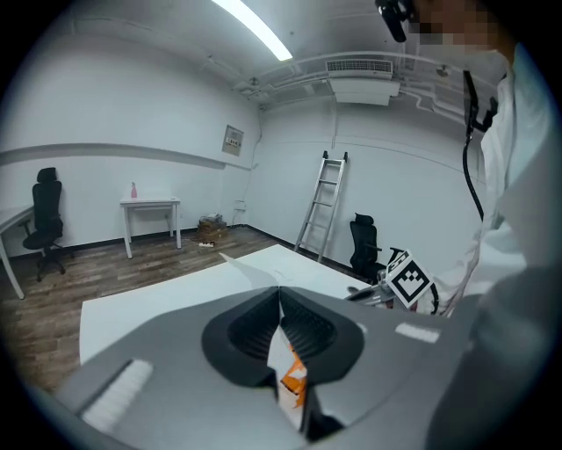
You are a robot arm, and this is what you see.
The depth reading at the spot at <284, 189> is 2.4 meters.
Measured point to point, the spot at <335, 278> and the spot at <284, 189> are 2.1 meters apart.
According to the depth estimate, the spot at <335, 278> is 0.5 meters from the camera.
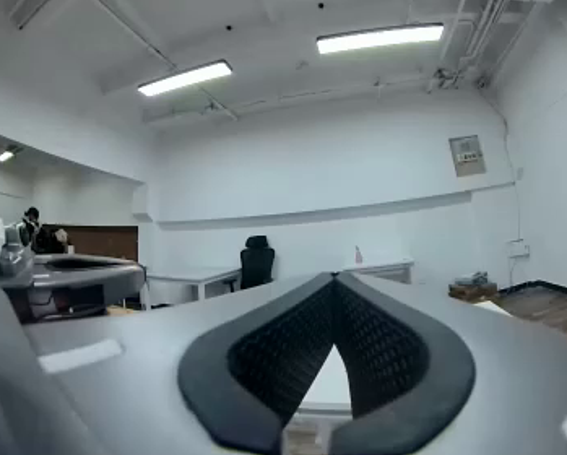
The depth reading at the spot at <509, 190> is 2.2 meters.
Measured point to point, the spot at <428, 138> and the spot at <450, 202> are 0.9 meters apart.
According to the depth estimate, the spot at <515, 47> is 1.4 meters from the camera.
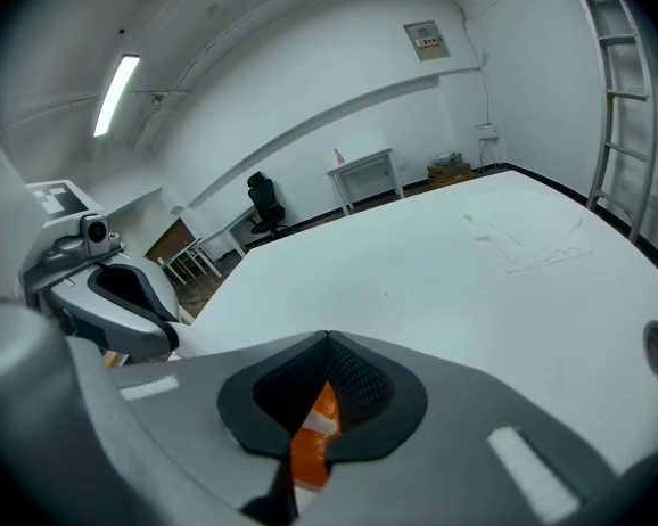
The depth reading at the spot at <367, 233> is 0.3 meters.
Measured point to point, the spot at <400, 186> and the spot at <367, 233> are 1.7 meters apart.
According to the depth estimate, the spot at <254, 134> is 1.8 meters from the camera.
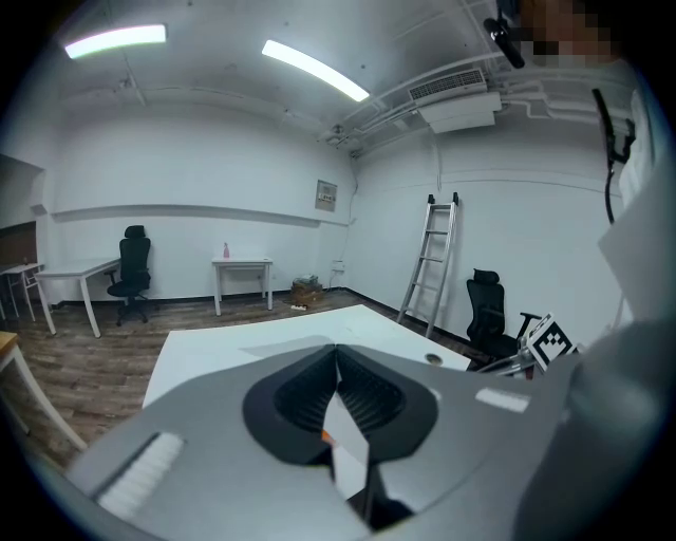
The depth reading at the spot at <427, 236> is 1.8 meters.
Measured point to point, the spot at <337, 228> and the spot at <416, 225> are 1.4 meters apart.
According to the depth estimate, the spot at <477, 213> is 1.4 meters from the camera.
